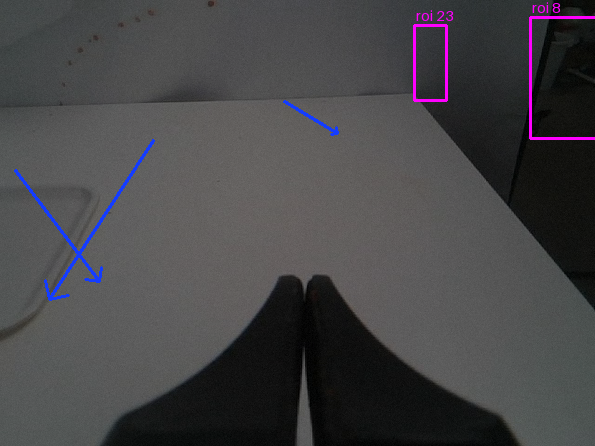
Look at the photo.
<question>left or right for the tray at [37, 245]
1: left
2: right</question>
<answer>1</answer>
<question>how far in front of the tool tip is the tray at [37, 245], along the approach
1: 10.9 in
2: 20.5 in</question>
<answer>1</answer>
